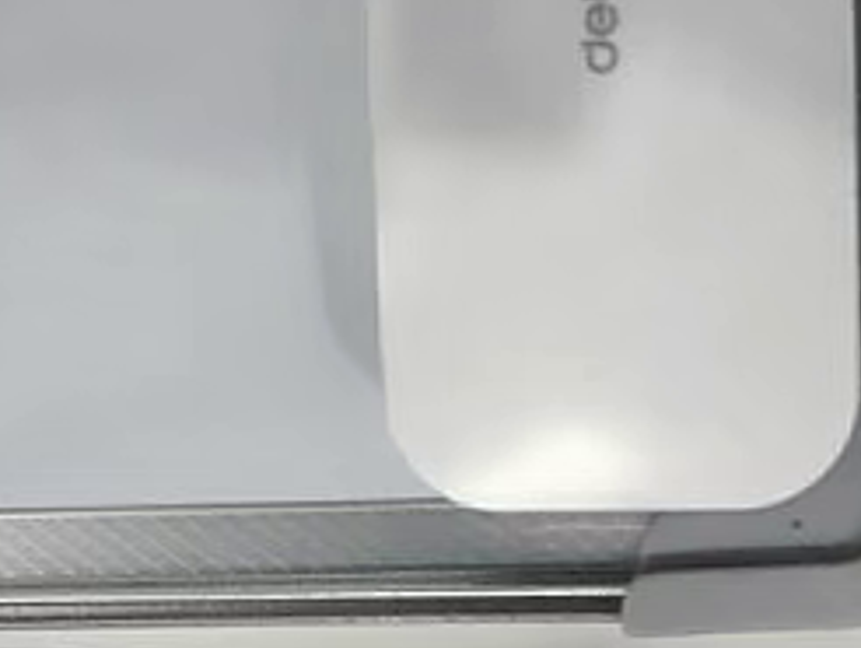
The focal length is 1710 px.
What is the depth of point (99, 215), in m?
0.264
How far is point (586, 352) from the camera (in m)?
0.221
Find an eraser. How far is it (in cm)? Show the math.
Pixel: (624, 134)
Edge pixels: (368, 94), (854, 90)
Apparent span = √((854 − 368)² + (94 − 90)²) = 486 px
True span ≈ 6.1 cm
Distance from the camera = focal length × true span / apparent span = 1710 × 6.1 / 486 = 21.5 cm
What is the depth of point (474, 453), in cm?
22.6
